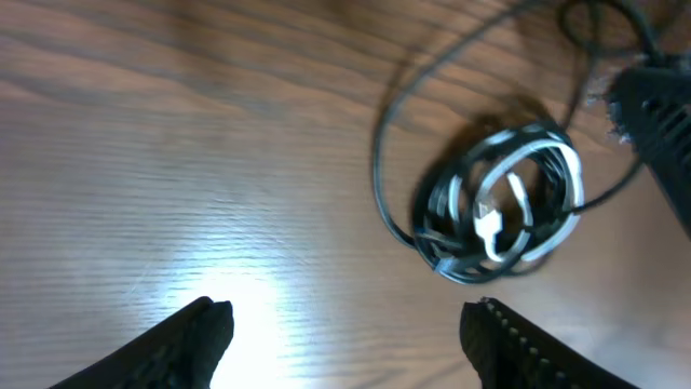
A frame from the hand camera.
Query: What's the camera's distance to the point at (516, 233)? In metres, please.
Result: 0.248 m
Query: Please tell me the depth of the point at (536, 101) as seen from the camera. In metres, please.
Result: 0.246 m
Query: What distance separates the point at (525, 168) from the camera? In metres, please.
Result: 0.259 m
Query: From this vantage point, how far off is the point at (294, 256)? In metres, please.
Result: 0.214 m
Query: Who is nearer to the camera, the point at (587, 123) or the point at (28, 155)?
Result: the point at (28, 155)
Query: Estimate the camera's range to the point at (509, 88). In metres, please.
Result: 0.235 m
